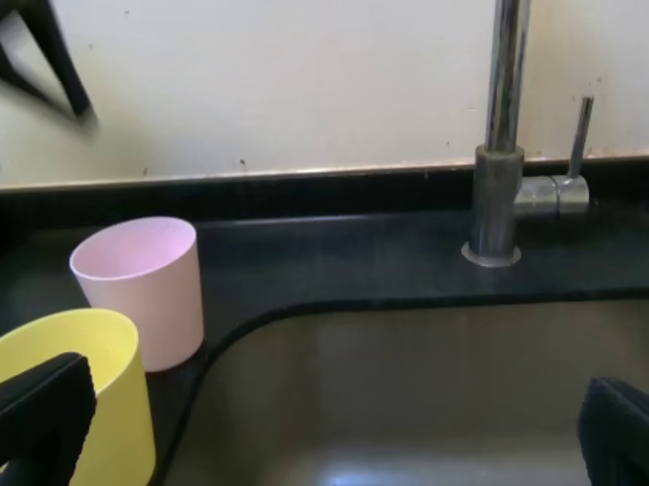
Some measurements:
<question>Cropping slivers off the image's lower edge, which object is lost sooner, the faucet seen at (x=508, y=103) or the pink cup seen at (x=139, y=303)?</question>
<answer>the pink cup</answer>
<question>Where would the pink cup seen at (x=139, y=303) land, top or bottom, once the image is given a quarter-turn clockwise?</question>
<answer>top</answer>
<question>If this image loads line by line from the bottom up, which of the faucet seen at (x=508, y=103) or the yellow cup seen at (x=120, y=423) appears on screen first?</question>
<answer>the yellow cup</answer>
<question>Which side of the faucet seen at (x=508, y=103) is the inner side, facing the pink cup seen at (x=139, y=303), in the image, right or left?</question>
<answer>left</answer>
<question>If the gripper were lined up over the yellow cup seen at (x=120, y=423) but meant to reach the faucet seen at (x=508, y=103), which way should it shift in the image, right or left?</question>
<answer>right</answer>
